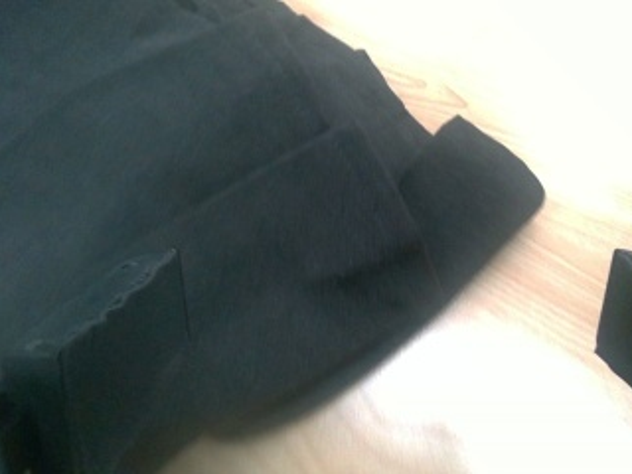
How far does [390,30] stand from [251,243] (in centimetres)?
16.6

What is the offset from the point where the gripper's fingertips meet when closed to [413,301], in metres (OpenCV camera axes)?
(0.021, 0.019, 0.058)

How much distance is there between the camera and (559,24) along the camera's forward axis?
25.4cm

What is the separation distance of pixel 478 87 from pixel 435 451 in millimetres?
185

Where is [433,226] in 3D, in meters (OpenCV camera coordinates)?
(0.050, -0.005, 0.180)

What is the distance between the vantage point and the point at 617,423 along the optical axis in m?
0.144

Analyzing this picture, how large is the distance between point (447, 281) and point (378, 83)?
0.119 metres

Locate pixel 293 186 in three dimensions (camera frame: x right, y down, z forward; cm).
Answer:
(-1.0, -2.2, 19.1)

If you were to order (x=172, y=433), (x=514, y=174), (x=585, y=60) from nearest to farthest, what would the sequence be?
1. (x=172, y=433)
2. (x=514, y=174)
3. (x=585, y=60)

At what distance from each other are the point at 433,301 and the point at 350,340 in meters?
0.037

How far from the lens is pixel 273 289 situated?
0.564 feet

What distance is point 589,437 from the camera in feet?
0.467

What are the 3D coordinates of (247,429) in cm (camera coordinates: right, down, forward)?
(-2.4, 6.7, 15.2)

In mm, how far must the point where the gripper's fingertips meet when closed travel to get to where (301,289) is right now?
66

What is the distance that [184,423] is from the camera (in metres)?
0.148

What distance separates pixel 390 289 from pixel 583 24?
0.729 ft

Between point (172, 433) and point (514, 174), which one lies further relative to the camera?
point (514, 174)

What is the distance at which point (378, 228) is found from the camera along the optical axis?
177 mm

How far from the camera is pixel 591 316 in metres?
0.163

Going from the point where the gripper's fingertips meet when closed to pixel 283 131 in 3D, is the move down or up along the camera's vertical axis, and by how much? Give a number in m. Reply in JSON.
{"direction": "up", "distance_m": 0.057}

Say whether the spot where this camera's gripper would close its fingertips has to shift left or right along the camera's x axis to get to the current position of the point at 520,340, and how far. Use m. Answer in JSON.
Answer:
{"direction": "right", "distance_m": 0.061}

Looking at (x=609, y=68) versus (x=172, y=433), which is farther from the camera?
(x=609, y=68)

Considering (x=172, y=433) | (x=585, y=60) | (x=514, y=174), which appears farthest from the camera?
(x=585, y=60)

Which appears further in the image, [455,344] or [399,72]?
[399,72]

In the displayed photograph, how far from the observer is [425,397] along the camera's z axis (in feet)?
0.502

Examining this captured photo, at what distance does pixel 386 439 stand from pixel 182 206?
0.127m

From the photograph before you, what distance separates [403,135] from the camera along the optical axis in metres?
0.209
